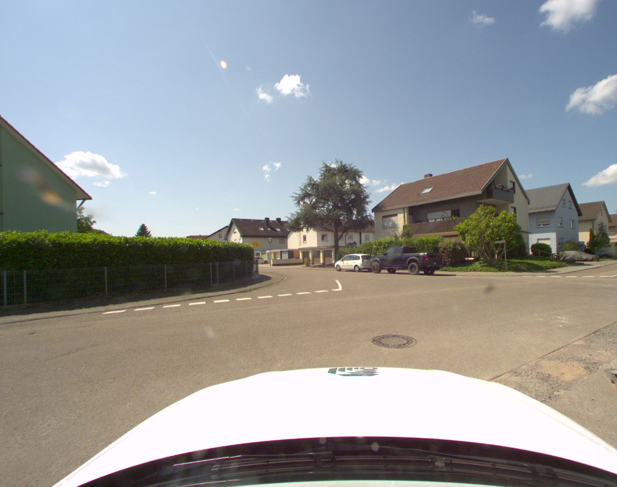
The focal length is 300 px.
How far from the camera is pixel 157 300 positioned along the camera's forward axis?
12.4 meters

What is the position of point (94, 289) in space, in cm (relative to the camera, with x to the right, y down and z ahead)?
(-793, 175, 1267)

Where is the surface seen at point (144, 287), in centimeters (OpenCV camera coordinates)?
(-678, 185, 1389)

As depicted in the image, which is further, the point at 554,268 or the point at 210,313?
the point at 554,268

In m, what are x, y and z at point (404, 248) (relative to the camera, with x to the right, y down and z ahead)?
(7.16, 0.37, 21.59)

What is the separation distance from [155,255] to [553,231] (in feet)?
147

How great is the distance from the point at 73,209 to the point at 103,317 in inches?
767

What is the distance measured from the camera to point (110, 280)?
1304cm

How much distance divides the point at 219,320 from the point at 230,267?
11453 millimetres

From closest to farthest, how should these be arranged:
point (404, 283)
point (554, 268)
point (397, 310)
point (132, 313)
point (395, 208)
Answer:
point (397, 310) < point (132, 313) < point (404, 283) < point (554, 268) < point (395, 208)

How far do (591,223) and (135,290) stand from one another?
217 ft

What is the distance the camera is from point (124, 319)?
836 centimetres

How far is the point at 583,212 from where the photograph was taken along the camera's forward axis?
4158 cm

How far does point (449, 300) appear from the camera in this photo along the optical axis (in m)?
8.08

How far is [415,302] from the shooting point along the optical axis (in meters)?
7.91

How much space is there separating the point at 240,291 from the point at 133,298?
4099mm

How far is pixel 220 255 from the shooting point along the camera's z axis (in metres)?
17.3

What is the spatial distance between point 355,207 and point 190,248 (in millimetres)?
23381

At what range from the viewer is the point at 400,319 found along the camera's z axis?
20.3 ft

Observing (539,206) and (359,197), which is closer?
(359,197)

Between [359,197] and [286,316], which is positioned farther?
[359,197]

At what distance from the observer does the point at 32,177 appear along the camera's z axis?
71.5ft

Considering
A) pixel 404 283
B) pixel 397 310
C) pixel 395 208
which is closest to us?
pixel 397 310
